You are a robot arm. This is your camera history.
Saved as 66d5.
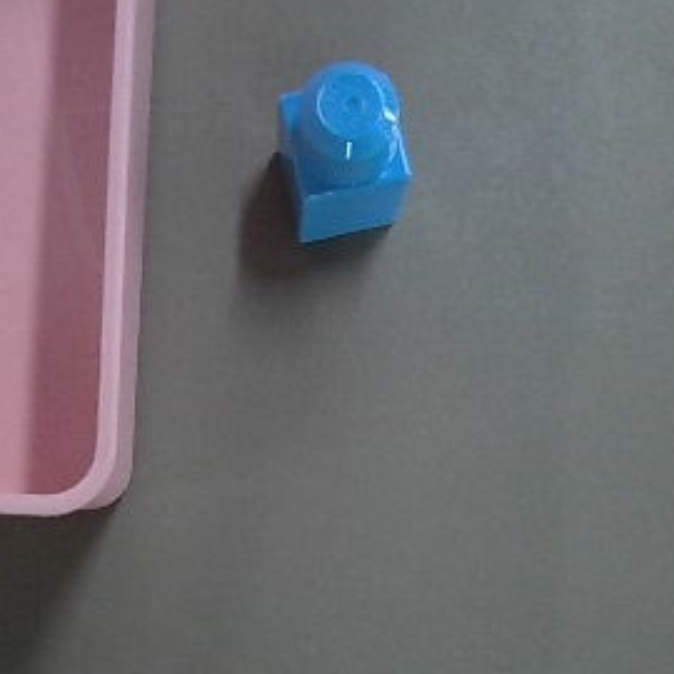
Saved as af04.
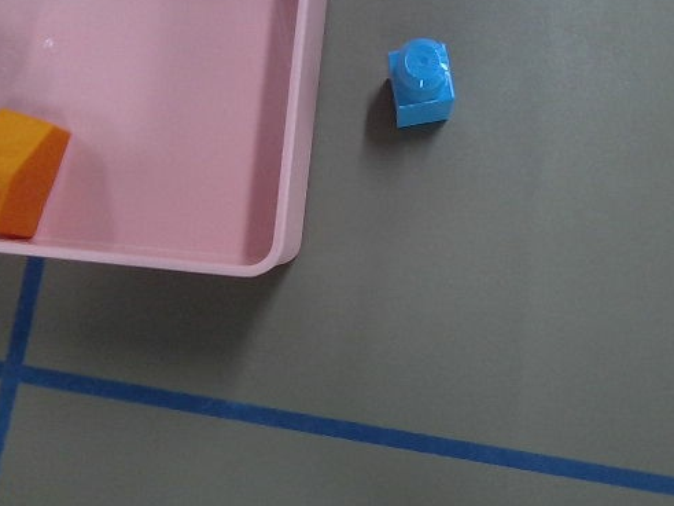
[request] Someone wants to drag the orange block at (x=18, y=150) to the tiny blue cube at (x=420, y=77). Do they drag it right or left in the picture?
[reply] right
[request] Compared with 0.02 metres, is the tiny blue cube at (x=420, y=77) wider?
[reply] yes
